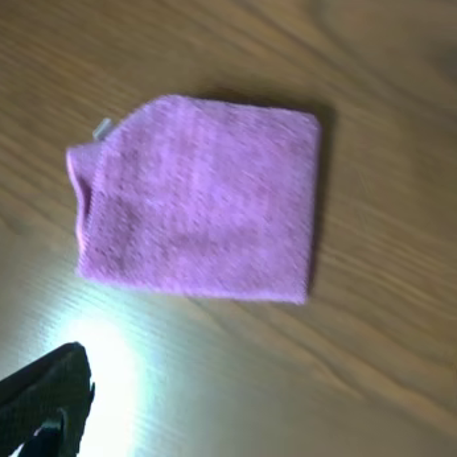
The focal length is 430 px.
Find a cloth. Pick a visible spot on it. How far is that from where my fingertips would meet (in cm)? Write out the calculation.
Where the fingertips would meet: at (267, 374), depth ≈ 9.5 cm
Cloth: at (194, 184), depth ≈ 27.2 cm
Forward = object depth - fingertip depth = 27.2 - 9.5 = 17.7 cm
Right of the fingertips ≈ -4.6 cm
Down from the fingertips ≈ -5.6 cm
Straight-line distance = sqrt(forward^2 + right^2 + down^2) = sqrt(17.7^2 + (-4.6)^2 + (-5.6)^2) = 19.1 cm
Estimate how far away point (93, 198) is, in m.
0.26
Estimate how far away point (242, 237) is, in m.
0.28
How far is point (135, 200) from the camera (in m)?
0.27
